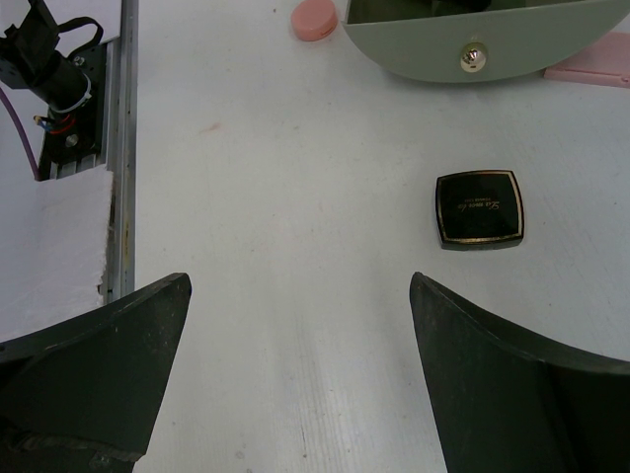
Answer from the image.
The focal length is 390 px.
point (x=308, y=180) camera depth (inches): 15
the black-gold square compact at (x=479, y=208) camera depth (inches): 12
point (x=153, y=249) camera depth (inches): 16
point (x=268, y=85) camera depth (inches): 18
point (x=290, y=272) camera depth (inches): 14
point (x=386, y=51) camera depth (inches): 14
